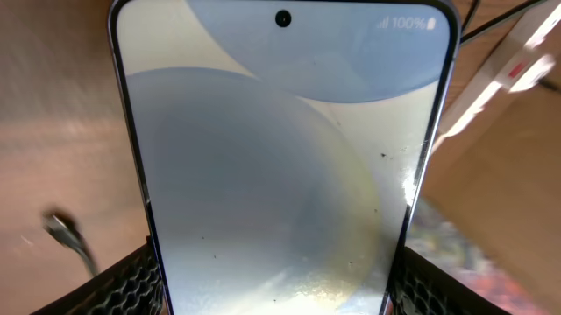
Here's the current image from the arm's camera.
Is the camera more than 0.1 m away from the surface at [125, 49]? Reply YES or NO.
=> NO
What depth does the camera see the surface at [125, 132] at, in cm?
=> That's 15.0 cm.
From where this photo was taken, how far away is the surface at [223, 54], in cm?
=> The depth is 6.0 cm.
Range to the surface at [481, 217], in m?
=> About 0.802 m from the camera.
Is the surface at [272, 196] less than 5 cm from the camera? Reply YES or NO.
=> NO
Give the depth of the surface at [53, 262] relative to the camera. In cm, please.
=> Around 18.7 cm.
